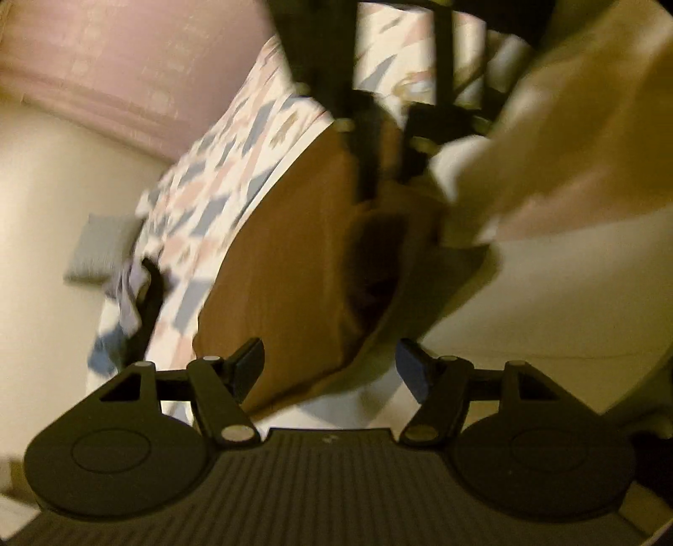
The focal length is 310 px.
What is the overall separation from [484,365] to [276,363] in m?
0.150

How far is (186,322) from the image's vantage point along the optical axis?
0.580 metres

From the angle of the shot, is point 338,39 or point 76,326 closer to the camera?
point 338,39

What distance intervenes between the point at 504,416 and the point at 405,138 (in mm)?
108

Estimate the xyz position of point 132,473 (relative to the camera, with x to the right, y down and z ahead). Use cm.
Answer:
(-3.6, 3.7, 3.9)

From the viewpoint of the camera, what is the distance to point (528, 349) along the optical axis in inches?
4.61

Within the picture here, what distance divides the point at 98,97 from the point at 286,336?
2.367 m

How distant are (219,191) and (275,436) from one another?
0.796 metres

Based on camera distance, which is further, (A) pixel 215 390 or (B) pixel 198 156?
(B) pixel 198 156

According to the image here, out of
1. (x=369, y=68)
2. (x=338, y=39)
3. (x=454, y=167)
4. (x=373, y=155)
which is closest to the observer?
(x=338, y=39)

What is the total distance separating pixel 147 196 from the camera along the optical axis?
1.639m

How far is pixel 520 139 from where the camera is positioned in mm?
147

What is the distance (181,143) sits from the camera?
1.967 meters

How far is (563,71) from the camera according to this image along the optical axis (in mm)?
127

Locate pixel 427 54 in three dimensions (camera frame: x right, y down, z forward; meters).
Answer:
(0.093, -0.211, 0.242)

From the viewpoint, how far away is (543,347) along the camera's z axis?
112mm

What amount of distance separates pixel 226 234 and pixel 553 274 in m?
0.571

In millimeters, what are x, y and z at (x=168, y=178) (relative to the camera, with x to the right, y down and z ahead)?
(-789, -443, 1319)

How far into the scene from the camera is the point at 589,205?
0.109 meters

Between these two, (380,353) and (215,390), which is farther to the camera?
(380,353)

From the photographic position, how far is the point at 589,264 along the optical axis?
0.104 metres

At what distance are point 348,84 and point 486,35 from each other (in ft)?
0.203

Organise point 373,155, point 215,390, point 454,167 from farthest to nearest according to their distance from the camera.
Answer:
point 454,167
point 373,155
point 215,390
